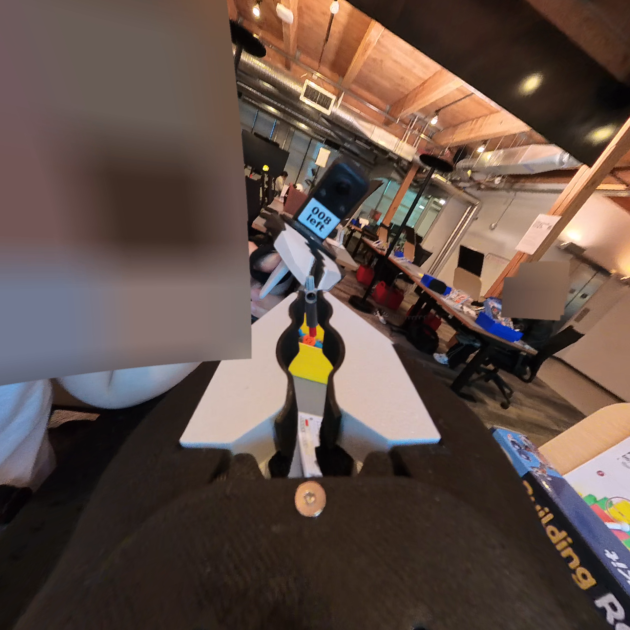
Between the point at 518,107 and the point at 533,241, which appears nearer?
the point at 518,107

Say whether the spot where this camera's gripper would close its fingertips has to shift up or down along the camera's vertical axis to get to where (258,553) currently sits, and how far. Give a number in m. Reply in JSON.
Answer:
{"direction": "down", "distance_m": 0.052}

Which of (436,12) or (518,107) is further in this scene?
(518,107)

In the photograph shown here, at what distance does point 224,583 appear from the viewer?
4.1 cm

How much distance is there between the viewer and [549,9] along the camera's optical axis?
2.078 m

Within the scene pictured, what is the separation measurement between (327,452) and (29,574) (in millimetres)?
372

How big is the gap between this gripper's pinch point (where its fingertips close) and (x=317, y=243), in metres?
0.126

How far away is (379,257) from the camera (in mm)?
4441

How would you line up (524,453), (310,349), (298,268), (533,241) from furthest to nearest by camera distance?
(533,241) → (310,349) → (524,453) → (298,268)

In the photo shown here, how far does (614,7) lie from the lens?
209.6 cm

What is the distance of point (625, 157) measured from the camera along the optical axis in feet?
11.632

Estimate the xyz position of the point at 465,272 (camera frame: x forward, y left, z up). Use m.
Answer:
(2.463, -1.402, 0.399)

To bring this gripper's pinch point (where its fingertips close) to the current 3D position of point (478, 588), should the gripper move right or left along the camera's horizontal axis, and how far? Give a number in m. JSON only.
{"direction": "right", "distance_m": 0.026}

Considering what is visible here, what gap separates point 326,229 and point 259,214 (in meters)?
2.144

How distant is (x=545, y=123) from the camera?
2.437m

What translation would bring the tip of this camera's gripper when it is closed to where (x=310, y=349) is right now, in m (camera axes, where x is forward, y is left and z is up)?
(0.452, 0.009, -0.093)

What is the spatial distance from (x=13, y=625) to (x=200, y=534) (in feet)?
1.109

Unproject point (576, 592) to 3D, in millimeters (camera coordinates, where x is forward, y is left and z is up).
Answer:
(43, -42, -45)

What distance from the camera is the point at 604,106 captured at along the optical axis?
2.406 meters

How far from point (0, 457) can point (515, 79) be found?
3575 millimetres

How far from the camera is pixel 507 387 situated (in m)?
2.986

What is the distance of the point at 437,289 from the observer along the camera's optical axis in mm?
2845

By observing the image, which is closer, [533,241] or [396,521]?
[396,521]

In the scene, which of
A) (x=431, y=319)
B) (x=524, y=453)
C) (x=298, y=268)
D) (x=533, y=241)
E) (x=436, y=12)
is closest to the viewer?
(x=298, y=268)

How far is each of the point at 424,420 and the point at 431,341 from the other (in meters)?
3.416

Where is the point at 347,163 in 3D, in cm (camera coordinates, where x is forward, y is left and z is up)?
(25.9, -3.2, 14.8)

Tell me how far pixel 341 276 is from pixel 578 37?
366.5 centimetres
